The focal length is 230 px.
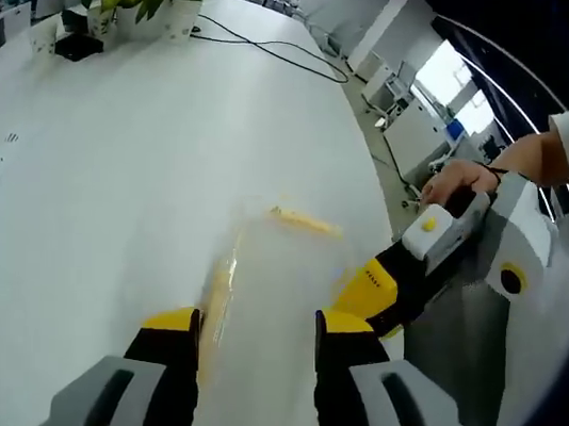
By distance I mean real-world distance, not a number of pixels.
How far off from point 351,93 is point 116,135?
3.63m

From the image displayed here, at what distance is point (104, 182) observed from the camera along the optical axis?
6.74 inches

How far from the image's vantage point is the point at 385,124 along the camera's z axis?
9.343 feet

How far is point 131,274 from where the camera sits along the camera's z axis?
15.3 centimetres

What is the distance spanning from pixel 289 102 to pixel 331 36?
132.69 inches

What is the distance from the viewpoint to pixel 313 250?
0.26 meters

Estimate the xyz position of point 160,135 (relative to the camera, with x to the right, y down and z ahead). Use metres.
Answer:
(-0.147, -0.093, 0.229)

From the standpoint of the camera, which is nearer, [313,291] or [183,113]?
[313,291]

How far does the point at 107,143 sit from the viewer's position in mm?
188

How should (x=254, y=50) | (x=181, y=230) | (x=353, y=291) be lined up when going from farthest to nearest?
(x=254, y=50) > (x=181, y=230) > (x=353, y=291)

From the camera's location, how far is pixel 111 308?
5.12 inches

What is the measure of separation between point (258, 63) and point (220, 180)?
1.225 ft

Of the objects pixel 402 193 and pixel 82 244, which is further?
pixel 402 193

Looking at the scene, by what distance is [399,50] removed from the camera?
11.089ft

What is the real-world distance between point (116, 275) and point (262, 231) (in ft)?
0.50

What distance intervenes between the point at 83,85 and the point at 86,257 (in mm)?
279

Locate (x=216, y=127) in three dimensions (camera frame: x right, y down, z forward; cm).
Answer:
(-8.9, -11.6, 27.8)

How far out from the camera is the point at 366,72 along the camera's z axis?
384.0cm

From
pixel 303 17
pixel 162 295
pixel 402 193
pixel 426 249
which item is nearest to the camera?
pixel 426 249

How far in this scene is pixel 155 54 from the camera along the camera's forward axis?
29.9 centimetres

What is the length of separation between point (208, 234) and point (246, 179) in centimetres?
8.6

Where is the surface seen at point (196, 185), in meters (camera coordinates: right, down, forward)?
(-0.092, -0.029, 0.224)

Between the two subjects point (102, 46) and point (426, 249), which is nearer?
point (426, 249)
